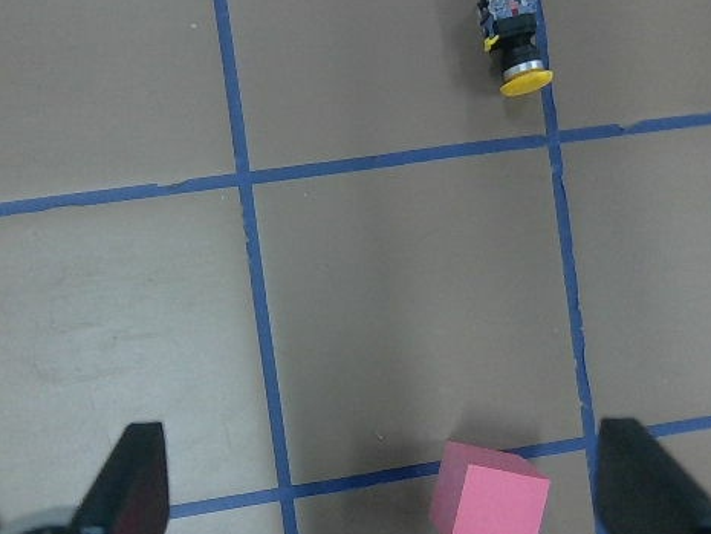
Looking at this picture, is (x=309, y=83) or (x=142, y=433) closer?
(x=142, y=433)

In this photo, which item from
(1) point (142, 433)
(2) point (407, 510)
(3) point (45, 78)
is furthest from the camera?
(2) point (407, 510)

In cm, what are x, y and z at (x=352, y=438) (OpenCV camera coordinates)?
(-0.3, 12.8, 53.8)

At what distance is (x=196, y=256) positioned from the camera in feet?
1.710

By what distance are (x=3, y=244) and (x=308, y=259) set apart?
219 millimetres

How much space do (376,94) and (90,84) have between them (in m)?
0.209

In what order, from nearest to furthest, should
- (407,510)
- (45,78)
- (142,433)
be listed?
(142,433), (45,78), (407,510)

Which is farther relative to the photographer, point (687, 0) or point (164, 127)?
point (687, 0)

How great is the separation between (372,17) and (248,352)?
0.875 feet

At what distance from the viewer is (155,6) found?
51.4 centimetres

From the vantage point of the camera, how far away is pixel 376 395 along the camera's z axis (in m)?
0.540

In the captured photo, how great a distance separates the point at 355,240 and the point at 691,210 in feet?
0.875

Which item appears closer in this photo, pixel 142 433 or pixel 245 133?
pixel 142 433

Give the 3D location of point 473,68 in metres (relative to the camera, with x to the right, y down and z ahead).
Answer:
(0.089, -0.151, 0.546)

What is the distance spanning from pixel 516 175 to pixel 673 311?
0.165 metres

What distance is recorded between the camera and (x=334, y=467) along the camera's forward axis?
53.6 centimetres

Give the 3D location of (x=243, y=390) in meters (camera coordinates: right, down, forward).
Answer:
(-0.083, 0.092, 0.527)

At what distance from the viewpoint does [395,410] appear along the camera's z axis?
0.542 m

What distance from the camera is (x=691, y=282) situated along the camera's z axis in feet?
1.872

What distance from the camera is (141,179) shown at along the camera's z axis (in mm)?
515

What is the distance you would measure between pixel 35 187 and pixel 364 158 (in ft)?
0.786

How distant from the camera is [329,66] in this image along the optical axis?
0.531 meters

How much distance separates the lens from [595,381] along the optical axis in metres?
0.562
